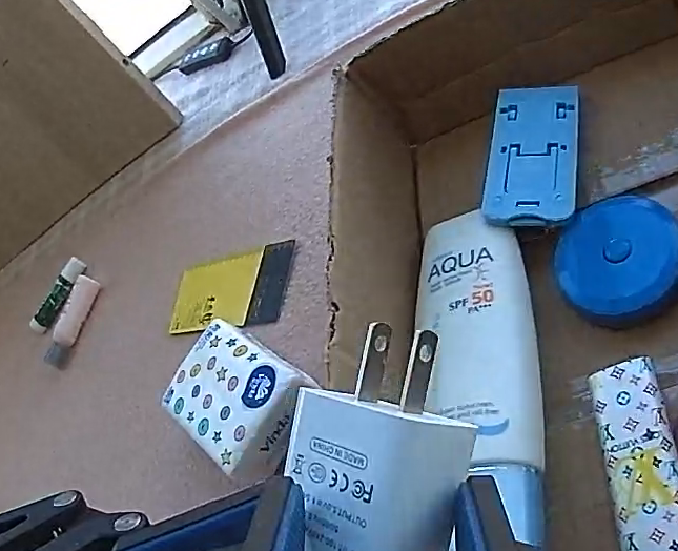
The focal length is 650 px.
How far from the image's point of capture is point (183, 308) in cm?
39.6

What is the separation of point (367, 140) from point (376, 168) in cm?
1.4

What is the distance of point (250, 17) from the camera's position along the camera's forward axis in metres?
0.458

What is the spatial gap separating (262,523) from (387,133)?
23.5cm

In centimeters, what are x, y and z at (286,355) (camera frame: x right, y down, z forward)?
(-2.6, 3.9, 31.8)

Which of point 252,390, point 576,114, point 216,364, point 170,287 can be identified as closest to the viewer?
point 576,114

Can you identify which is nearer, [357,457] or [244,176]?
[357,457]

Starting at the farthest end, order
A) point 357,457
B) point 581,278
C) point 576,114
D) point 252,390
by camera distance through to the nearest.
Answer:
point 252,390, point 576,114, point 581,278, point 357,457

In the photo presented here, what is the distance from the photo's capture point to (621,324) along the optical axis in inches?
8.22

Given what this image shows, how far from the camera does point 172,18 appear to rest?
63.8 centimetres

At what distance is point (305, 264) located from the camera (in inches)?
13.55

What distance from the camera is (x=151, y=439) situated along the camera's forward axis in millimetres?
354

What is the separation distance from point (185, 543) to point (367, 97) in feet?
0.745

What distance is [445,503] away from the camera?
0.113 meters

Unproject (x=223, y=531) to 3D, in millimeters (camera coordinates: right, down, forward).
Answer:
(-26, 55, 132)

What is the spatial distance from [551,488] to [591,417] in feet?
0.090

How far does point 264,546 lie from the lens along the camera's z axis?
0.305 feet

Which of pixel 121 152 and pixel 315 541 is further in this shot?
pixel 121 152

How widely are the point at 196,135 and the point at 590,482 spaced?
0.422 meters

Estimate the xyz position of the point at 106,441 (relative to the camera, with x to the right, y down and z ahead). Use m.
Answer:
(-0.149, 0.103, 0.385)

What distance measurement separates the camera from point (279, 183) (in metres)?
0.398

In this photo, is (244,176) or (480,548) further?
(244,176)

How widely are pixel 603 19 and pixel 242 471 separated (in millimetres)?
257
